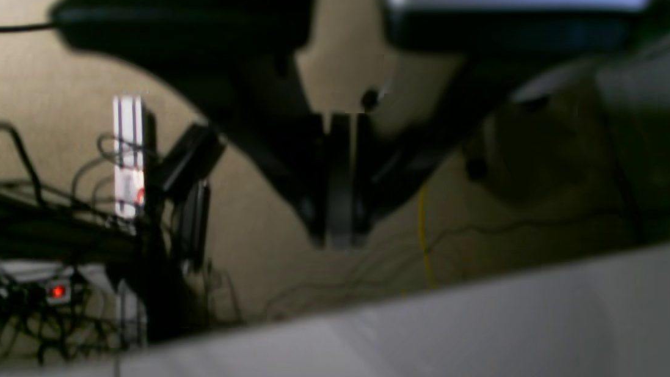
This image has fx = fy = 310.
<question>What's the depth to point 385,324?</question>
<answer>approx. 18.0cm</answer>
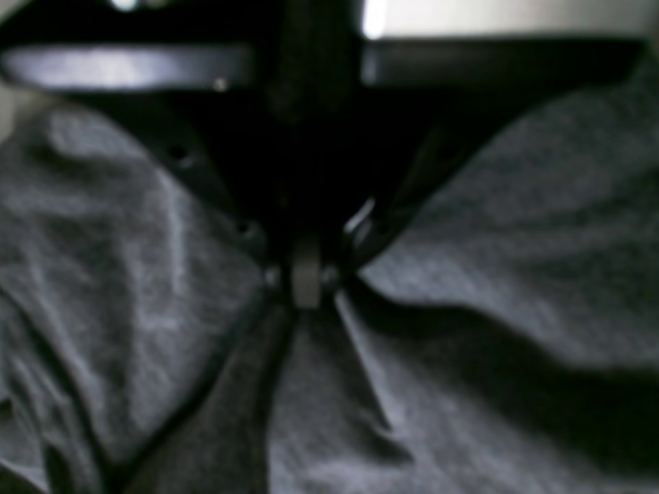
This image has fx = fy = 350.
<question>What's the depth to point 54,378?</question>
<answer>approx. 14.3cm</answer>
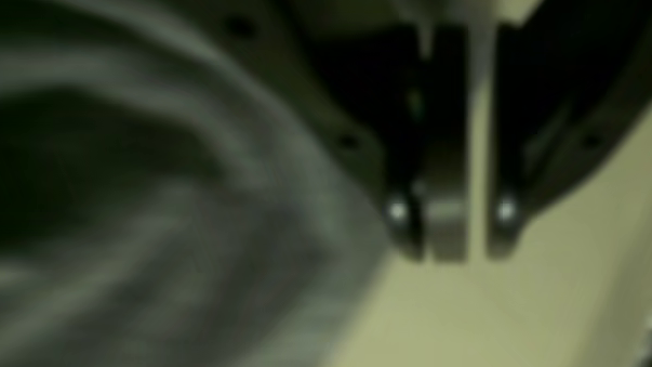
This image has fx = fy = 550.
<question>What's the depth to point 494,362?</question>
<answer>approx. 33.7cm</answer>
